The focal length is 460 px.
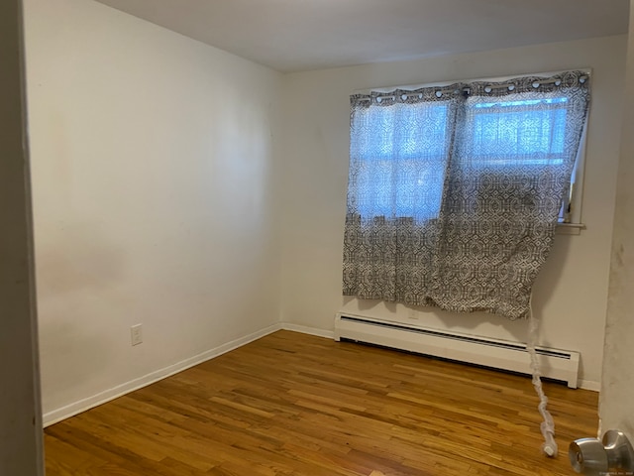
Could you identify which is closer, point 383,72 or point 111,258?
point 111,258

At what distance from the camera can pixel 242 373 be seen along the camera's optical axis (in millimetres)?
3291

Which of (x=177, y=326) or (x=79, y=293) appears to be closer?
(x=79, y=293)

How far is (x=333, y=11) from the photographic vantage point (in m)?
2.67

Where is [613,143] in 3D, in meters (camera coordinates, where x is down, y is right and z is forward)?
(-0.62, 1.95, 3.01)

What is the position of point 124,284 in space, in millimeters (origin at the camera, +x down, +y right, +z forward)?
(292, -1221, 2904)

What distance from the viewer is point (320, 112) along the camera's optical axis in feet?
13.3

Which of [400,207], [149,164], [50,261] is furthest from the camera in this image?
[400,207]

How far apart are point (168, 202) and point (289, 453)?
1.82 meters

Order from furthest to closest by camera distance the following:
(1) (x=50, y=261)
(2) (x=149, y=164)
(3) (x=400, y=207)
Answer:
(3) (x=400, y=207), (2) (x=149, y=164), (1) (x=50, y=261)

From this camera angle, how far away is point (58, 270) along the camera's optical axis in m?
2.53

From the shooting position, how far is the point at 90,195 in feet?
8.74

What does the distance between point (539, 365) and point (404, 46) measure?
246 cm

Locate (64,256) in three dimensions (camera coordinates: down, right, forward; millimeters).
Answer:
(102, -1403, 2551)

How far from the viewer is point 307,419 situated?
2617 millimetres

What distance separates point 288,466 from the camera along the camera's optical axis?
2.16 metres

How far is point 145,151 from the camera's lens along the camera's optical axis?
117 inches

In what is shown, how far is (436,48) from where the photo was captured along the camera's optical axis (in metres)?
3.33

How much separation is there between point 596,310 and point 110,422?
316 cm

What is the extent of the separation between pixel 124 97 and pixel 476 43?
7.79ft

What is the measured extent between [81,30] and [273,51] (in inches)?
54.7

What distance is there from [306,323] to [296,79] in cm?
224

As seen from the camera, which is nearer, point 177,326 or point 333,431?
point 333,431
